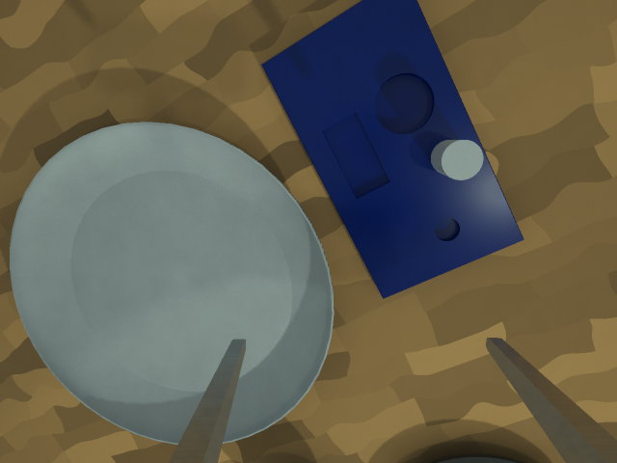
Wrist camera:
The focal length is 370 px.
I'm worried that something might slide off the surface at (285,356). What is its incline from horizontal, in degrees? 17
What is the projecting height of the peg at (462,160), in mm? 30
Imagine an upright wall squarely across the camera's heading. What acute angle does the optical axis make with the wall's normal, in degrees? 74
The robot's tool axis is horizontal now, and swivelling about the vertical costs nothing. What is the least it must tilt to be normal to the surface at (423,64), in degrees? 90
